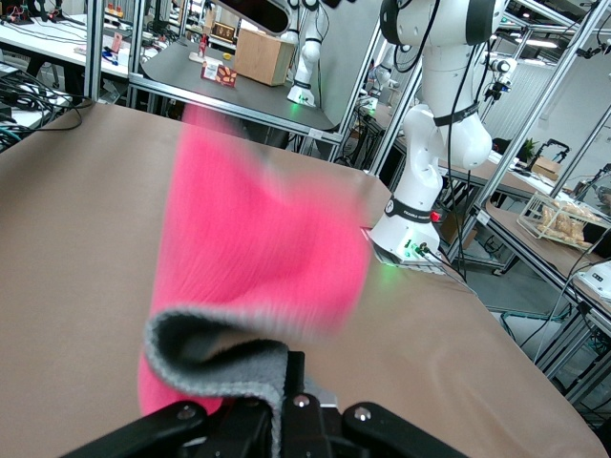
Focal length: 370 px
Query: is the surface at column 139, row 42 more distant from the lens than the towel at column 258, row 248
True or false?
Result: true
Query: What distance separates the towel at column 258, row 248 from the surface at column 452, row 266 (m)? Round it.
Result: 1.06 m
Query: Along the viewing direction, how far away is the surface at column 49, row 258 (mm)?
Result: 627 mm
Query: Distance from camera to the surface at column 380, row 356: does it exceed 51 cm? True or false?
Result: true
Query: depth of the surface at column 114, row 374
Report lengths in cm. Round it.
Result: 48 cm
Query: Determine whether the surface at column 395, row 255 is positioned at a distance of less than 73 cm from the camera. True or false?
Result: false
